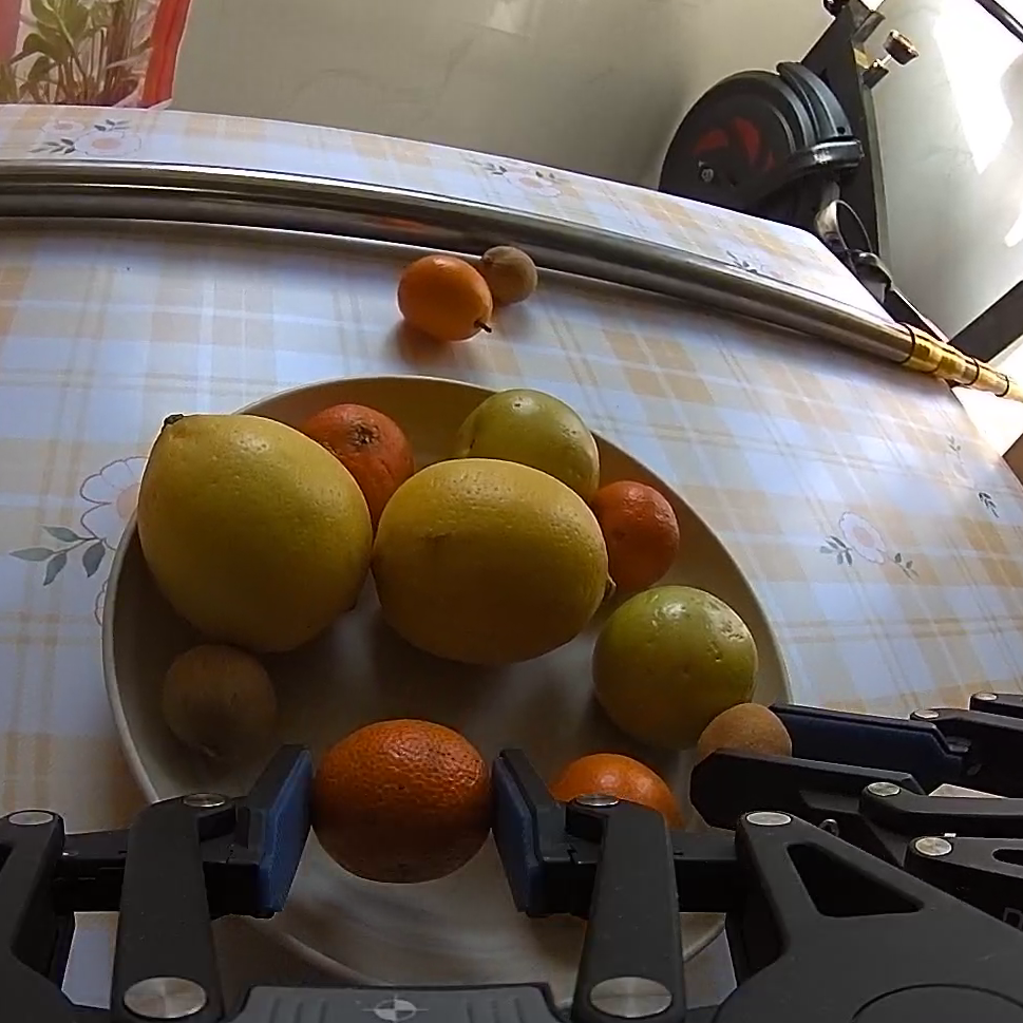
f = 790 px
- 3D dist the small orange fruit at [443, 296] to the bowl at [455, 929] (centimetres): 23.5
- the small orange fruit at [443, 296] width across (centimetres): 3.8
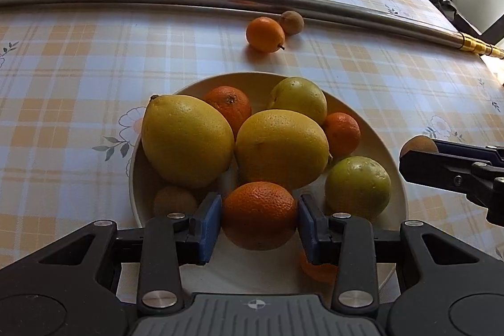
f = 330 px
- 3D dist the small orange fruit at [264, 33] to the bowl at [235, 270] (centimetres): 22.1
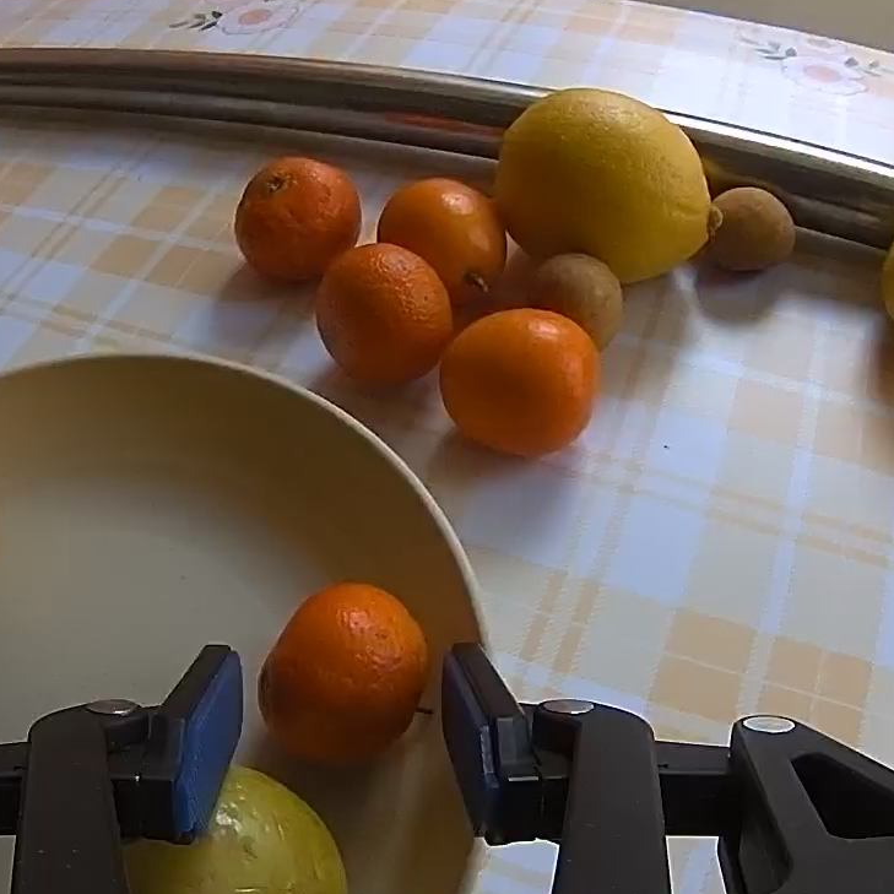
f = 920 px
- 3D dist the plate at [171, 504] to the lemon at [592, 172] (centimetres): 14.0
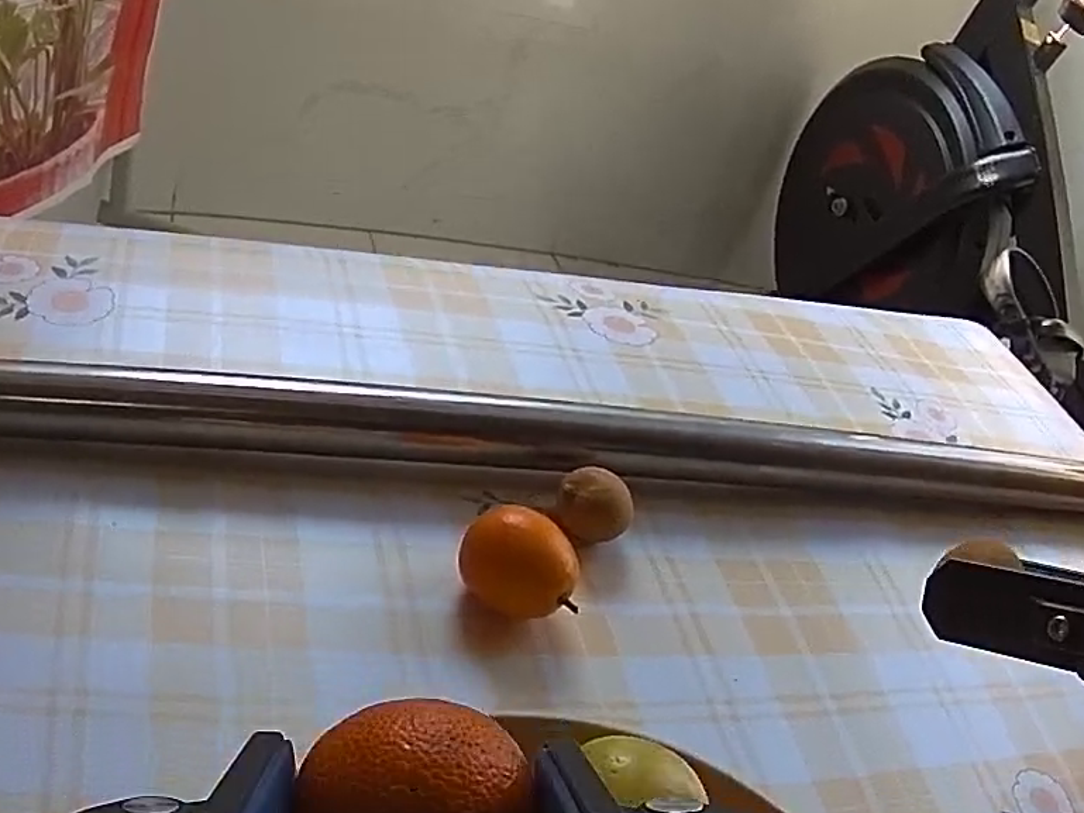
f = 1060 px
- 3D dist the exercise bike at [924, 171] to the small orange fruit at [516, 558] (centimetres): 112.3
